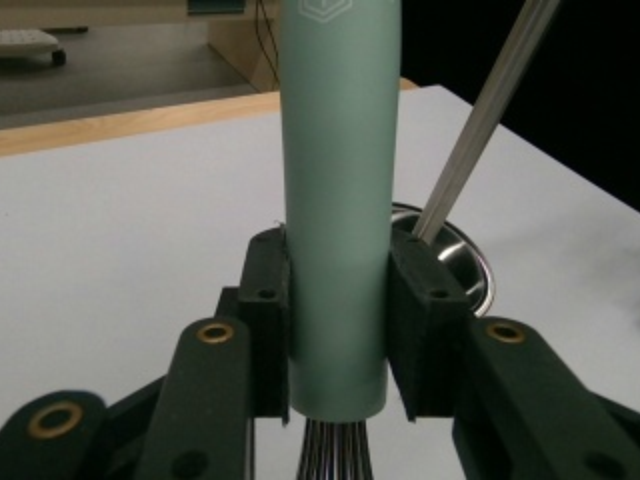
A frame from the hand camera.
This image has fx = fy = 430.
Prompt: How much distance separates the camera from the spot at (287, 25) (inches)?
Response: 3.2 inches.

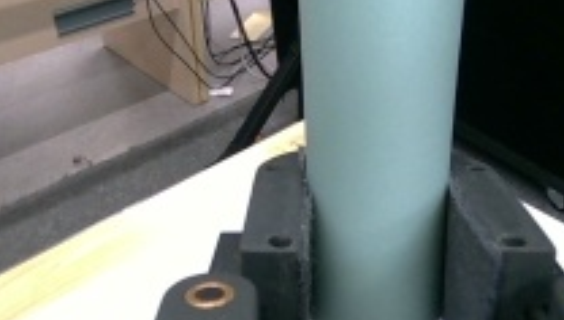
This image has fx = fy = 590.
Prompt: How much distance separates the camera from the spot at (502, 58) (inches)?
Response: 39.2 inches.

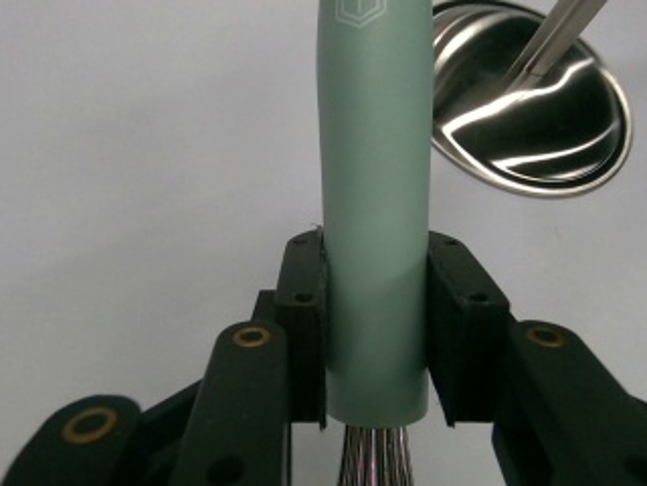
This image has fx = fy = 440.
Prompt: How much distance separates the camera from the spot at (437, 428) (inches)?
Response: 6.9 inches.

